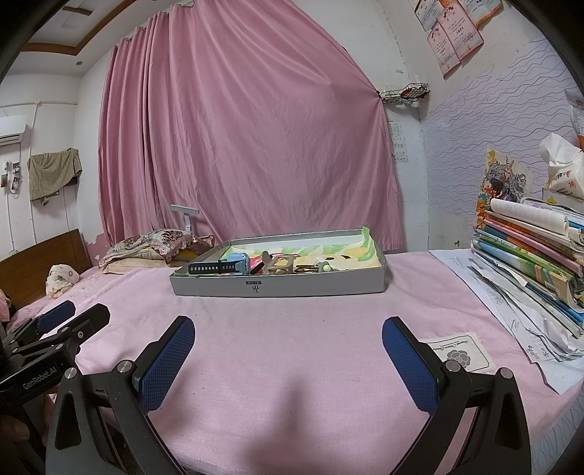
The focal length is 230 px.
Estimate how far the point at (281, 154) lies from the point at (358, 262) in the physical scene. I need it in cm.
108.4 centimeters.
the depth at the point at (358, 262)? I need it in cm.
39.1 centimeters.
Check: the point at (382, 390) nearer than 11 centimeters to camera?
No.
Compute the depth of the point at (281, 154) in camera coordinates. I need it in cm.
126.6 centimeters.
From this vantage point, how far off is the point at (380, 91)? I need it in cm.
102.6 centimeters.
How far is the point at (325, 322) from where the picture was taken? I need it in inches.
9.6 inches.
